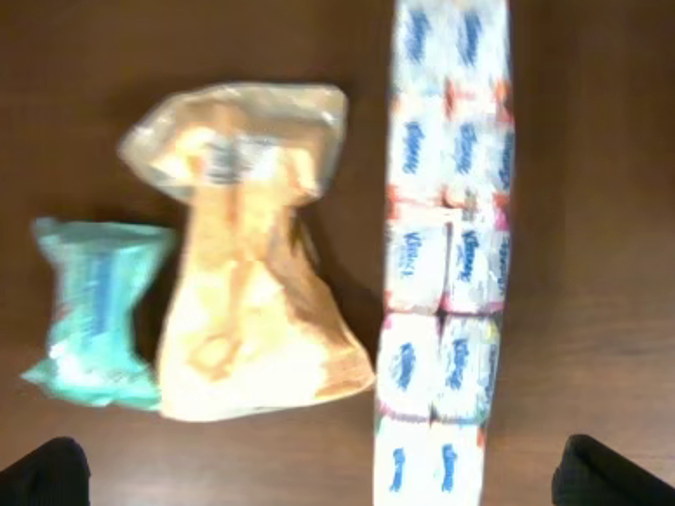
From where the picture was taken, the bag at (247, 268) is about 336 mm away.
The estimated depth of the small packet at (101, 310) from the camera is 337 mm.
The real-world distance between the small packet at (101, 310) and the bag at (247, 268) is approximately 91 mm.
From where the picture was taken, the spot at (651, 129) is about 322 mm away.
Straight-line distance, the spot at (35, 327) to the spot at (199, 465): 150 mm.
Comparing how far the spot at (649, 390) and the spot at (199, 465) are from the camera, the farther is the spot at (199, 465).
